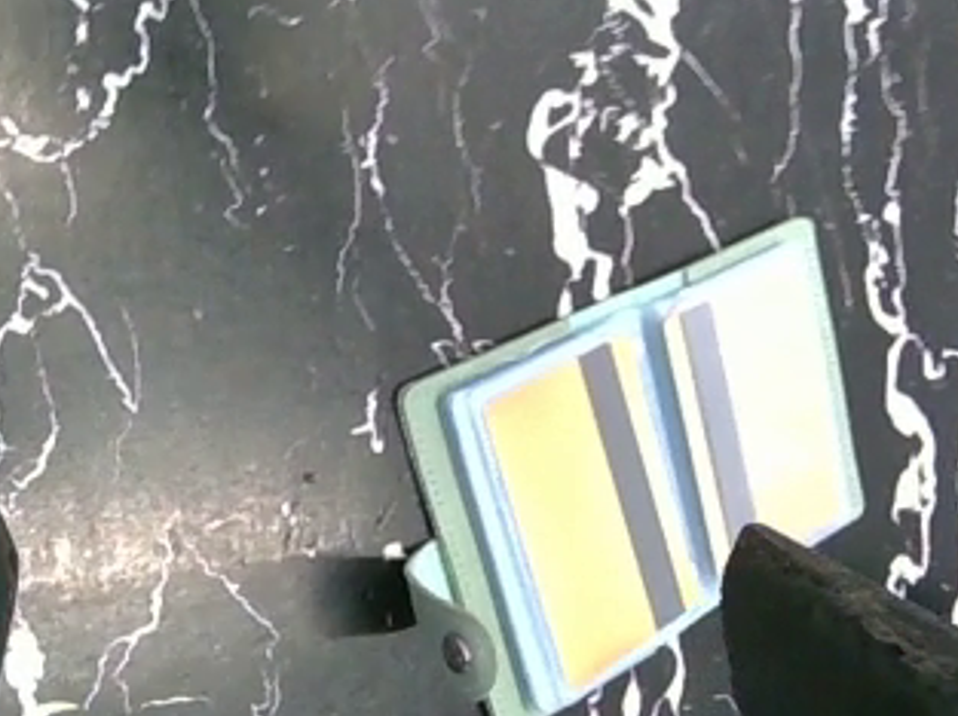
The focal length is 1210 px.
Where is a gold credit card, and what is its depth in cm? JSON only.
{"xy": [570, 439], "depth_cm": 32.8}
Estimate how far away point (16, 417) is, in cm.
26.0
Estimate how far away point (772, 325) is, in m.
0.36
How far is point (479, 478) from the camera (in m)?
0.31
